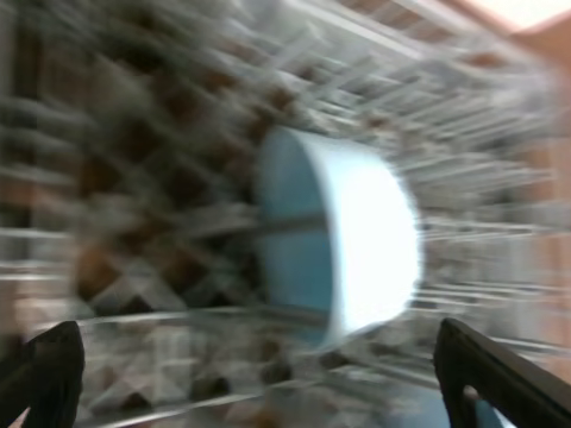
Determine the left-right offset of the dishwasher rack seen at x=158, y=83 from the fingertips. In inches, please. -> Left: 3 inches
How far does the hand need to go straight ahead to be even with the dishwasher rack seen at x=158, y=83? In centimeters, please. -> Approximately 19 centimeters
